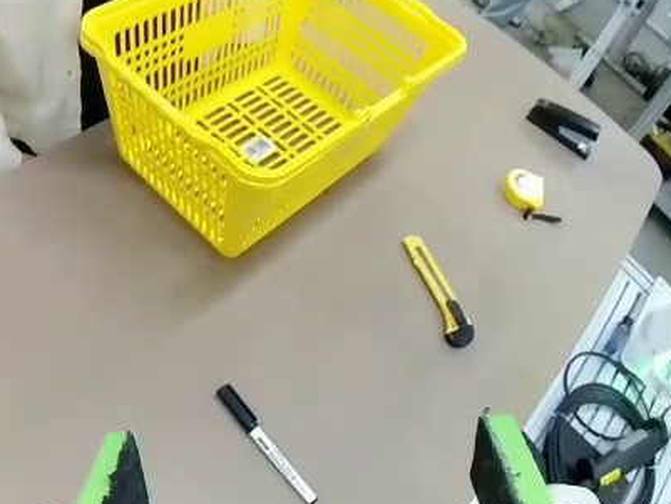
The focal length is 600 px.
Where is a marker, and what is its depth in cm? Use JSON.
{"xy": [226, 394], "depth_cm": 55.3}
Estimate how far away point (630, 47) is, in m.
2.980
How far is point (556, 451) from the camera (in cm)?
74.2
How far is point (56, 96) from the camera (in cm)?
65.5
